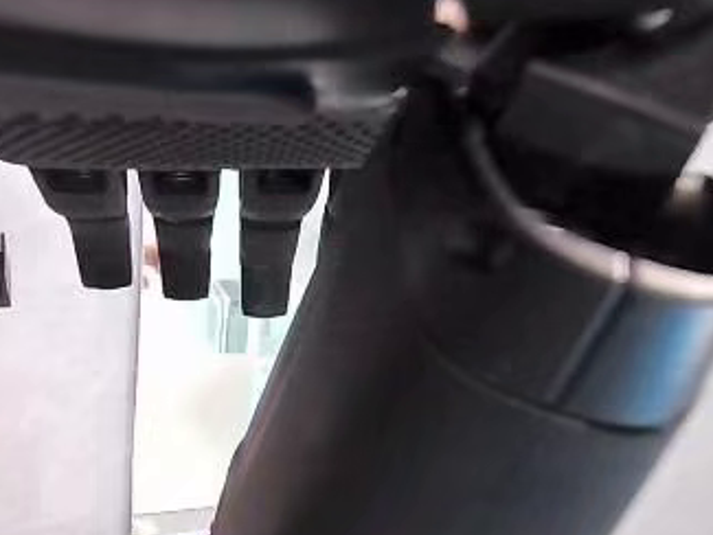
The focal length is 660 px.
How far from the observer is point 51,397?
637 mm

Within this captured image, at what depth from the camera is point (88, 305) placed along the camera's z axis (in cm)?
63.2

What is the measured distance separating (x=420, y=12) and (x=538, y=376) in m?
0.027

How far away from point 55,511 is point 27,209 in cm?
34.2

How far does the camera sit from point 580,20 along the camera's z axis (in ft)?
0.165

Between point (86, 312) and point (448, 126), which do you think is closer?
point (448, 126)

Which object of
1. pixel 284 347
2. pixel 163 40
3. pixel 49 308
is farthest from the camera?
pixel 49 308

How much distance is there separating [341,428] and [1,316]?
63.4 cm

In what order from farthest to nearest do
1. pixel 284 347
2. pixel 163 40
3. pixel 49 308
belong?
pixel 49 308
pixel 284 347
pixel 163 40

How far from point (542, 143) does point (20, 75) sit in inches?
1.49

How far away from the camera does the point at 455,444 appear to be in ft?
0.180

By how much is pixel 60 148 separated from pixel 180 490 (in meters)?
0.726

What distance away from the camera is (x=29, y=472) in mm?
646

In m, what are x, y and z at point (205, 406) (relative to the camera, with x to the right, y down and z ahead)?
(-0.165, 0.153, 0.704)

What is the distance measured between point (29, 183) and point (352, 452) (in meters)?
0.607

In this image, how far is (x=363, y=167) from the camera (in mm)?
62

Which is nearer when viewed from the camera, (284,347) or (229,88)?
(229,88)

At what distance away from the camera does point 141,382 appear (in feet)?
2.188

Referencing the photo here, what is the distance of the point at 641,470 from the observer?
2.31 inches

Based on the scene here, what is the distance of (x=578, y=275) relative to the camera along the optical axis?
51mm

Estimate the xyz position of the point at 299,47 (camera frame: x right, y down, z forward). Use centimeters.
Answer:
(-0.4, -1.5, 4.7)

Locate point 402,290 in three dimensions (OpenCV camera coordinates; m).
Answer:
(0.004, 0.002, 0.056)
